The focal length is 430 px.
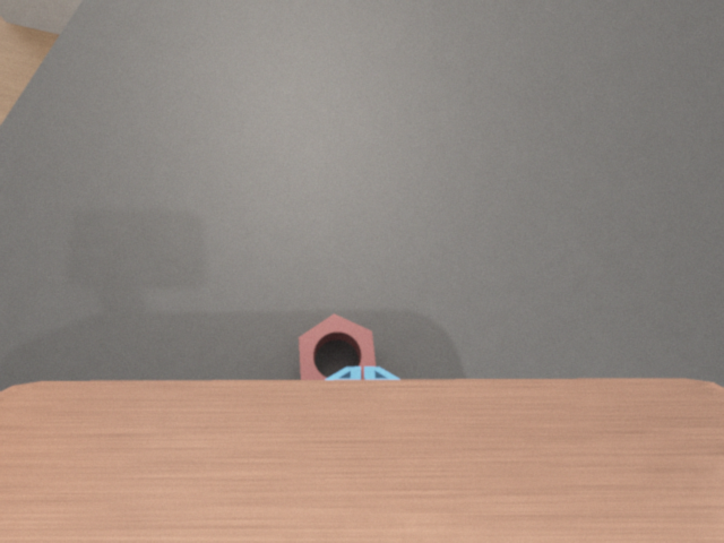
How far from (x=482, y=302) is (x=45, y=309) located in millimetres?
167

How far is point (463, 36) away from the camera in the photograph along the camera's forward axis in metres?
0.225

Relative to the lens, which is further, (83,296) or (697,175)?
(697,175)

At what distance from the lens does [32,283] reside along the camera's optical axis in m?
0.165

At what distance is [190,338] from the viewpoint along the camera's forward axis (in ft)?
0.529

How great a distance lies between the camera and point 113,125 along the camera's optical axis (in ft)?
0.629

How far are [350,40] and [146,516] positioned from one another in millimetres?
225

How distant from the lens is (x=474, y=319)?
0.562ft

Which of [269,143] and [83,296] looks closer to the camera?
[83,296]

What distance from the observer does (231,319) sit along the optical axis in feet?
0.541

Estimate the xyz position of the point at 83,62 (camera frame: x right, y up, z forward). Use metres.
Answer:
(-0.130, 0.098, 0.203)

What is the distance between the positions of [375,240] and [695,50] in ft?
0.687

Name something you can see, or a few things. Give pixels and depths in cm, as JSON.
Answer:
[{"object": "nut", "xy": [333, 333], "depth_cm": 15.3}]

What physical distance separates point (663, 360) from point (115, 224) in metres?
0.225

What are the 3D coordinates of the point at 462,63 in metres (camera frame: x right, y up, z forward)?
(0.050, 0.104, 0.218)

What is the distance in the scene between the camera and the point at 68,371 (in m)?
0.154

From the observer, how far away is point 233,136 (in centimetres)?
19.4
